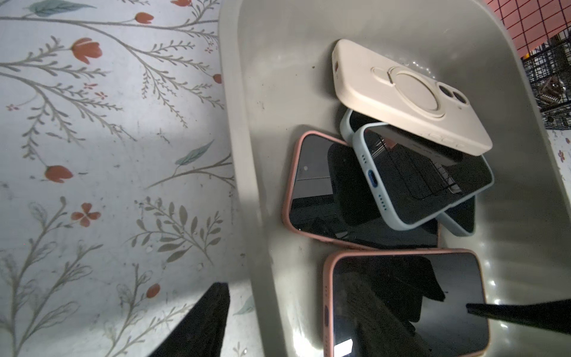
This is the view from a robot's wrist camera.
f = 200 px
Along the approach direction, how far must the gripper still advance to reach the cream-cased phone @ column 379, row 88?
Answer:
4.1 in ahead.
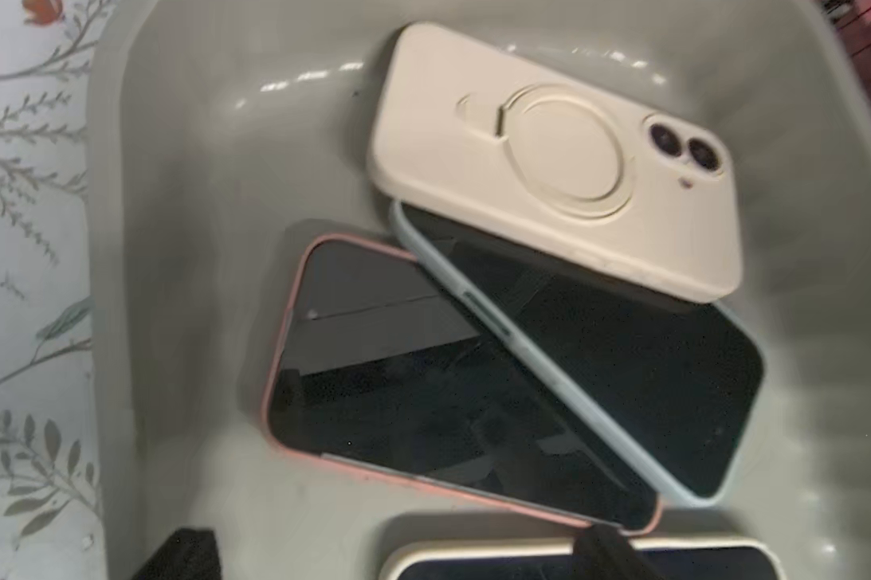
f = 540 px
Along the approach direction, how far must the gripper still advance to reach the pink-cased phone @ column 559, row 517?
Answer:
2.6 in ahead.
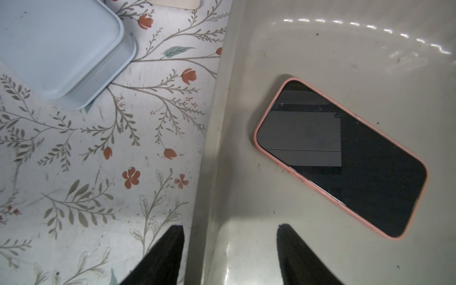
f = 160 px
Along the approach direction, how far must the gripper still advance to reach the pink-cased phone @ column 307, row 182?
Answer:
1.7 in ahead.
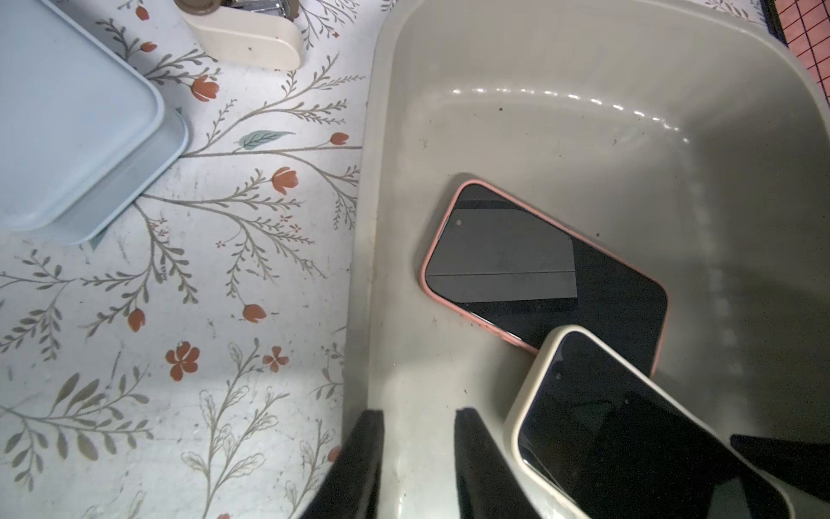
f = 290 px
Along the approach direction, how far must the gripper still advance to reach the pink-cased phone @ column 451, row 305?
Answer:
2.8 in ahead.
